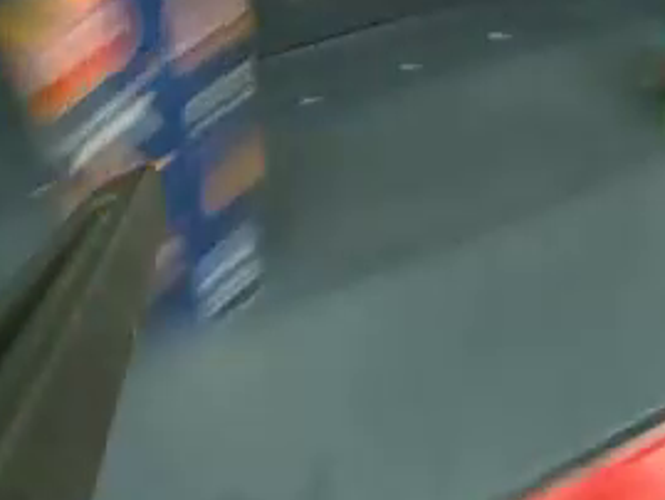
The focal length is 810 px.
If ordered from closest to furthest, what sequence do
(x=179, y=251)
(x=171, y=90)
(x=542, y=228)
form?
(x=171, y=90), (x=179, y=251), (x=542, y=228)

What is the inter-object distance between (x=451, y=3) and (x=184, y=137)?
0.263 m

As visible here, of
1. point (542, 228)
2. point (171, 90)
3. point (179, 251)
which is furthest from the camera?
point (542, 228)

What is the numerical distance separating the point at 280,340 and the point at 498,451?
0.118 metres

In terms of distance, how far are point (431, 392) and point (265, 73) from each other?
0.765ft

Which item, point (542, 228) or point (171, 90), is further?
point (542, 228)

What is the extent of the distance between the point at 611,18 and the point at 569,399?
348 millimetres

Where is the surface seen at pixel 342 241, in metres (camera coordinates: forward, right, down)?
(0.442, 0.006, -0.004)

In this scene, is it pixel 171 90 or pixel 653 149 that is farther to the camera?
pixel 653 149

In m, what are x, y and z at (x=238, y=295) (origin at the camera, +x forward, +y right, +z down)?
(0.404, -0.045, 0.023)

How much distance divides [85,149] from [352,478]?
170 mm

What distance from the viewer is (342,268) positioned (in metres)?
0.427

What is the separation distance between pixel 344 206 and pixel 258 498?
18.1 cm

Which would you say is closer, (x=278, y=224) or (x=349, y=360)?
(x=349, y=360)

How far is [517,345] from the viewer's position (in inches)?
14.94

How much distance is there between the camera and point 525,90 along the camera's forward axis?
533 millimetres

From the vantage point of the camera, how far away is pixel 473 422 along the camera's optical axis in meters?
0.352

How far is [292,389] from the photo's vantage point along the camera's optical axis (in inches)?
14.75

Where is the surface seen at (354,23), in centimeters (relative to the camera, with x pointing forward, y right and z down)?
(50.3, 1.5, -14.0)

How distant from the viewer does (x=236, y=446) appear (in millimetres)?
356

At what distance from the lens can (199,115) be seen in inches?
13.07

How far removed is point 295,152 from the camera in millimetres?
501

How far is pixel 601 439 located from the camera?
1.111 feet
